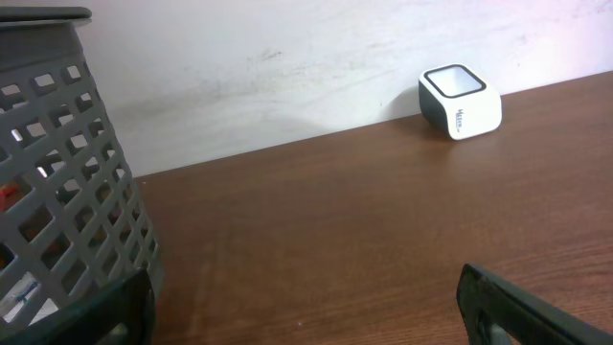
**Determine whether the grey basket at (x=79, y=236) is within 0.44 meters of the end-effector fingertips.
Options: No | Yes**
Yes

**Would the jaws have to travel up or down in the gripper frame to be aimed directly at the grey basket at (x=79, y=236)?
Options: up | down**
down

